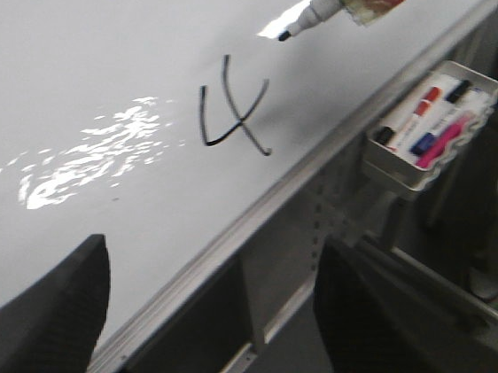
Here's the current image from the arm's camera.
how far do I still have to push forward to be even with the whiteboard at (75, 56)
Measure in cm. Just the number. 18.6
Work out how much the end effector should move sideways and vertically to point at the whiteboard. Measure in cm. left 8.6, up 2.5
